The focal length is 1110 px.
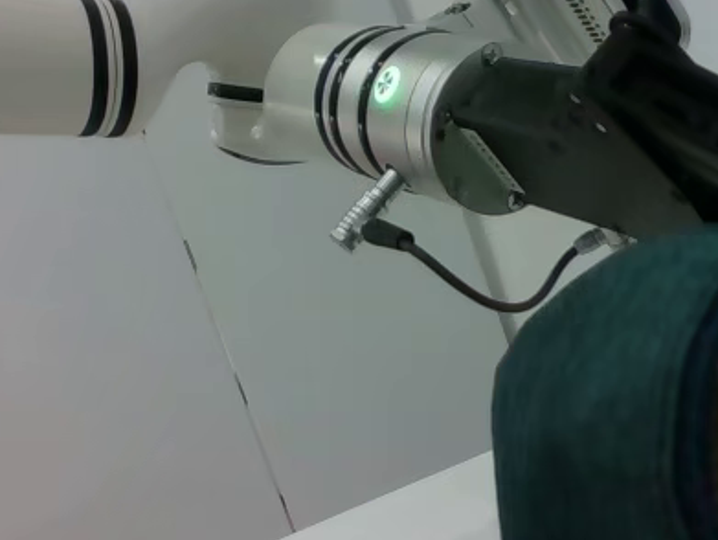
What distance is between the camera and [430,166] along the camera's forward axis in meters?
0.354

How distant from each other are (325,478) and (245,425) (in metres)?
0.127

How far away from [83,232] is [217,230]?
16.5cm

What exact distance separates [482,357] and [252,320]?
0.305 meters

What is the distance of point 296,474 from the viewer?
1.458 meters

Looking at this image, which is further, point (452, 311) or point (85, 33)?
point (452, 311)

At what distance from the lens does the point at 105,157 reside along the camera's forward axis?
1.425 m

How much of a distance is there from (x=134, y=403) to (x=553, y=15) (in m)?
1.131

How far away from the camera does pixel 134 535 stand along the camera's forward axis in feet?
4.756

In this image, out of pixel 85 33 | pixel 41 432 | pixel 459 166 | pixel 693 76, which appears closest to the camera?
pixel 693 76

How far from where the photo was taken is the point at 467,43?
14.14 inches

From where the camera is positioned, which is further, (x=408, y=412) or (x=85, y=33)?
(x=408, y=412)

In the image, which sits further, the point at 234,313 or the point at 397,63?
the point at 234,313

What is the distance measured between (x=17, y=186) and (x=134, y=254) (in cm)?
16.4

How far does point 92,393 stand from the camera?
1436 millimetres

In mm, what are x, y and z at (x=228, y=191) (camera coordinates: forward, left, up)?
(1436, 167, 100)

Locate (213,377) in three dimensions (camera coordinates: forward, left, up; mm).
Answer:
(1446, 186, -138)

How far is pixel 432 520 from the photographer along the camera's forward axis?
67.6 centimetres

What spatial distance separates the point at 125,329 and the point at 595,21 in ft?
3.673

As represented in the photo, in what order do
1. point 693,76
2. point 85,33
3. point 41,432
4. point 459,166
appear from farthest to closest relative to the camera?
1. point 41,432
2. point 85,33
3. point 459,166
4. point 693,76

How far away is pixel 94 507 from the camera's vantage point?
1.444 meters

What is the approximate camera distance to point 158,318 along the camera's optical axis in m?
1.438

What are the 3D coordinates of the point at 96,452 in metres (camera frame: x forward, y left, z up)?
(1.440, 0.332, -0.232)
